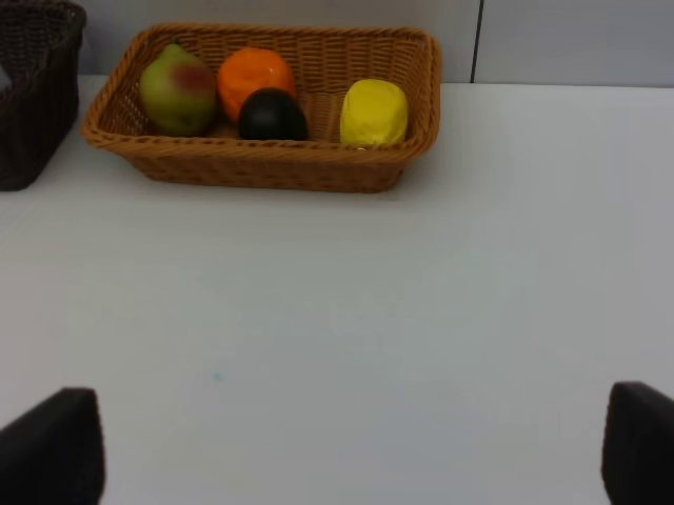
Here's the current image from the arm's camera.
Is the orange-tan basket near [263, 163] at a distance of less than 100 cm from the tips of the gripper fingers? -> Yes.
